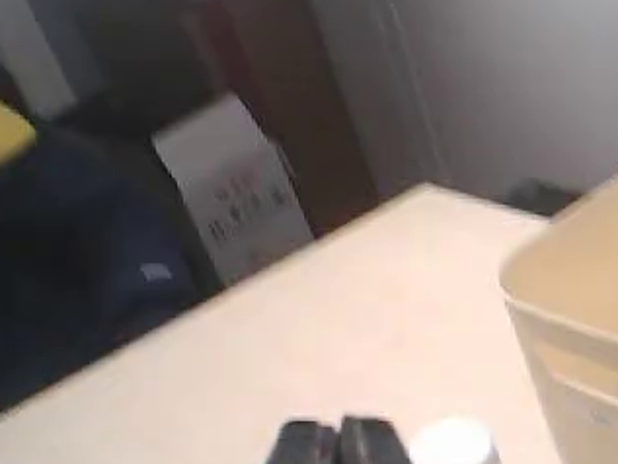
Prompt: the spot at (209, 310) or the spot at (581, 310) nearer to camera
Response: The spot at (581, 310).

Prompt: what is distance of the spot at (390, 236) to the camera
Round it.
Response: 102cm.

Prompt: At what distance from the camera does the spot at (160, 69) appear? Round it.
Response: 214cm.

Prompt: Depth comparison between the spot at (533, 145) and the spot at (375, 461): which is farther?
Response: The spot at (533, 145).

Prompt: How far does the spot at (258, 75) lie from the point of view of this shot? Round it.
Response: 199cm.

